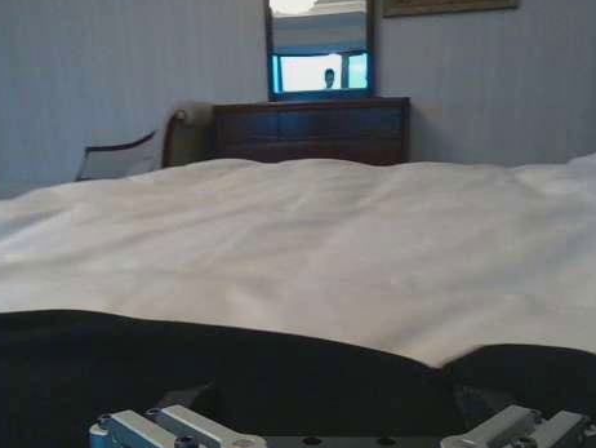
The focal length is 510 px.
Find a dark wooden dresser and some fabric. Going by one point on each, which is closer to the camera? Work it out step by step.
Dark wooden dresser: pixel (357, 131), depth ≈ 287.2 cm
Fabric: pixel (419, 261), depth ≈ 41.0 cm
Comparison: 41.0 < 287.2
Closer: fabric
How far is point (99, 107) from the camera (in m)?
3.621
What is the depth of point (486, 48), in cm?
308.0
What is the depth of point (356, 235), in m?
0.505
